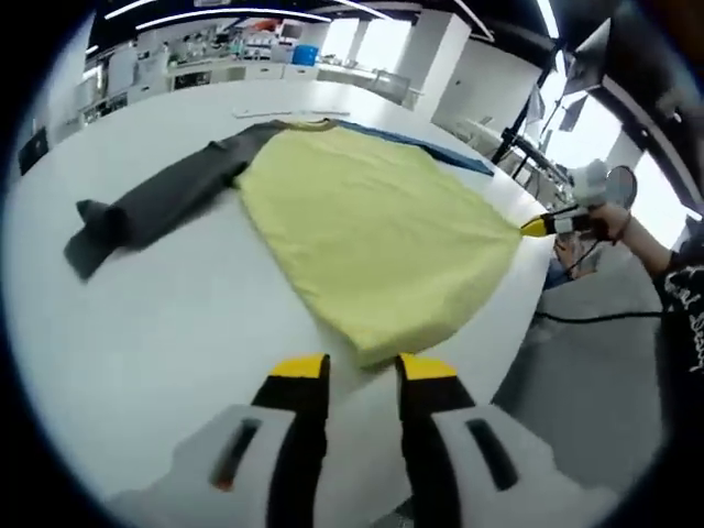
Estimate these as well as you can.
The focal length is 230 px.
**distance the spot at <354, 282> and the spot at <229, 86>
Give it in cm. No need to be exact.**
Just about 91 centimetres.

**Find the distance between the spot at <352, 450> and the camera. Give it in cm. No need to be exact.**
Looks like 10 centimetres.

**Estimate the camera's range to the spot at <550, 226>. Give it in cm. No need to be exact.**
27 centimetres from the camera.

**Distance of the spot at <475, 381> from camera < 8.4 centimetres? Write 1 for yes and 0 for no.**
0

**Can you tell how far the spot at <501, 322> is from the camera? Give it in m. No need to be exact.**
It's about 0.19 metres away.

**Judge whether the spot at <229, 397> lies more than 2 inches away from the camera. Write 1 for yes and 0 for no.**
1

